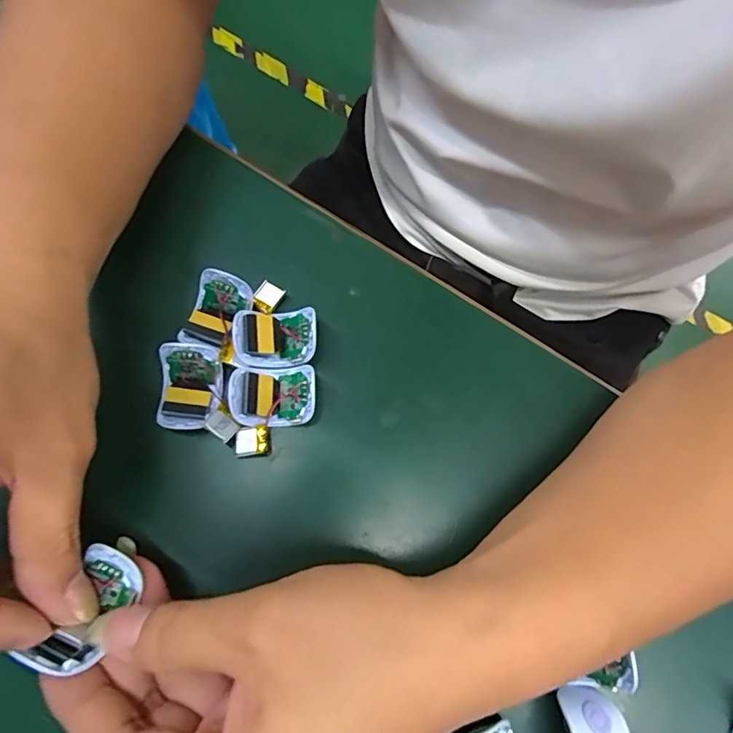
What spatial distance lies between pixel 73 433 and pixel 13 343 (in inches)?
1.44

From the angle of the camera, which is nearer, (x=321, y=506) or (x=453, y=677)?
(x=453, y=677)

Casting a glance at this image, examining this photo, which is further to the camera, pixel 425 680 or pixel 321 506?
pixel 321 506

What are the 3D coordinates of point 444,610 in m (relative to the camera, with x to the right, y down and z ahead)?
(0.025, 0.078, 0.157)

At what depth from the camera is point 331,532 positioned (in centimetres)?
40.2

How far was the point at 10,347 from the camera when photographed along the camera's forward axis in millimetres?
165

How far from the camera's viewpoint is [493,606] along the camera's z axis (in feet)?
0.523

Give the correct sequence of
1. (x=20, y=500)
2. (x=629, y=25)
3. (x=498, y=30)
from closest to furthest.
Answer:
(x=20, y=500) < (x=629, y=25) < (x=498, y=30)

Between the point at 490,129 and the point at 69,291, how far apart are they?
0.761 ft

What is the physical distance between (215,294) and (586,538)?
20.7 centimetres

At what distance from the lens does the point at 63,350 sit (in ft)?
0.594

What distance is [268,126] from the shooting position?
1.214 metres

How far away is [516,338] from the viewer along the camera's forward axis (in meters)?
0.388

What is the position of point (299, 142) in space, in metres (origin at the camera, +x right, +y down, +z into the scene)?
(-0.172, -0.571, 1.257)

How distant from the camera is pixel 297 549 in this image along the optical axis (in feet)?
1.321

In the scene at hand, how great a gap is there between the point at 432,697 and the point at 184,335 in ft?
0.636

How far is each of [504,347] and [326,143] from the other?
3.532 feet

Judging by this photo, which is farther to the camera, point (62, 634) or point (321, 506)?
point (321, 506)

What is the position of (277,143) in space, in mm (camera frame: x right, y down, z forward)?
(-224, -560, 1237)

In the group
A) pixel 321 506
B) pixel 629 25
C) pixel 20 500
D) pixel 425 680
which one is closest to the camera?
pixel 425 680

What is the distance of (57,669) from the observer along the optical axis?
166 mm

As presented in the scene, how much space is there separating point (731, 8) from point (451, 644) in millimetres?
232

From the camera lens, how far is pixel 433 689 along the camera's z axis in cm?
14.9
